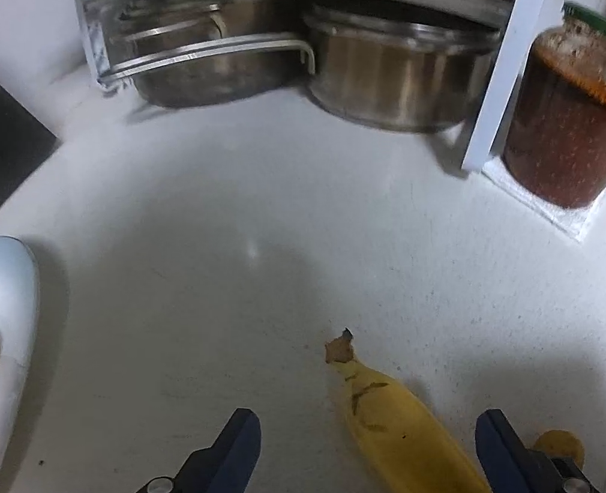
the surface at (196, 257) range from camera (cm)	20.3
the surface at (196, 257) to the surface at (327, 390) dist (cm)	10.4
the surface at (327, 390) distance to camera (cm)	15.1
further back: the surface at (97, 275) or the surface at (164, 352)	surface at (97, 275)
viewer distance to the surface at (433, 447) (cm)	11.0
